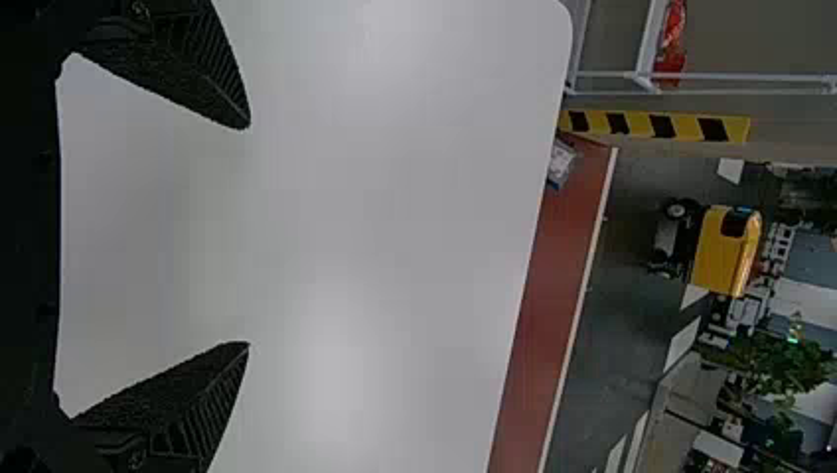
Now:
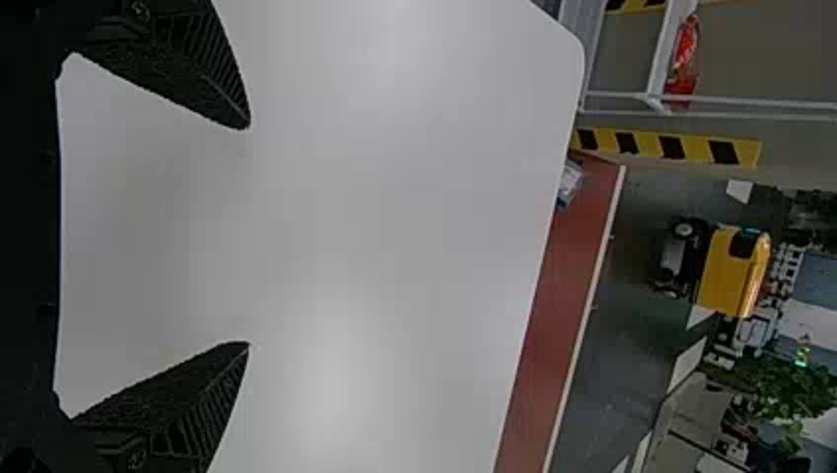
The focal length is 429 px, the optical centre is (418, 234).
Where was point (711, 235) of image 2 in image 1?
[703, 215]
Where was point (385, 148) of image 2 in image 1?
[371, 114]
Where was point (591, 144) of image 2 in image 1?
[582, 126]
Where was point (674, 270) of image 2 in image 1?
[667, 252]
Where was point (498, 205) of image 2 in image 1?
[488, 175]
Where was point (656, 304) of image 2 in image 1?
[650, 286]
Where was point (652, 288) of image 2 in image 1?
[645, 270]
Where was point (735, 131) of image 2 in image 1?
[724, 107]
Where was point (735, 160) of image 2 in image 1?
[725, 137]
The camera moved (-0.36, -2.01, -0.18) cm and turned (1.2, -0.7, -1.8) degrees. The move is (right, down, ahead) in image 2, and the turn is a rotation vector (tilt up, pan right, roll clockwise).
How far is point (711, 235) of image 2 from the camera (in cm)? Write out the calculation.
In image 1: (703, 215)
Lens distortion: small
Without the rotation = (703, 215) rotated by (-1.2, 0.7, 1.8) degrees = (711, 233)
Disparity in y = 233 - 235 = -2 px, too small to triangulate
Depth ~ 383.1 cm
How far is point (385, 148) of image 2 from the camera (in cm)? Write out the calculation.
In image 1: (371, 114)
Lens distortion: small
Without the rotation = (371, 114) rotated by (-1.2, 0.7, 1.8) degrees = (380, 122)
Disparity in y = 122 - 148 = -26 px
Pixels from centre = 122 - 234 = -112 px
Depth = (focal length * move down - pixels from centre * move ahead) / disparity = (429 * (-2.01) - (-112) * (-0.18)) / (-26) = (-862.29 - 20.16) / (-26) = -882.45 / (-26) = 33.9 cm
